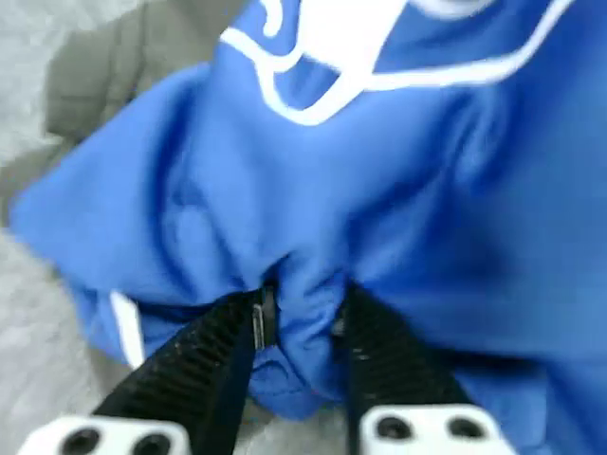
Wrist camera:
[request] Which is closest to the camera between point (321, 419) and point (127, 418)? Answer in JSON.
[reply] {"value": "point (127, 418)"}
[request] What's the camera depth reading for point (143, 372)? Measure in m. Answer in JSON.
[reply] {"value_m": 0.091}
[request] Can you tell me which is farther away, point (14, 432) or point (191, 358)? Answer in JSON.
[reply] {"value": "point (14, 432)"}
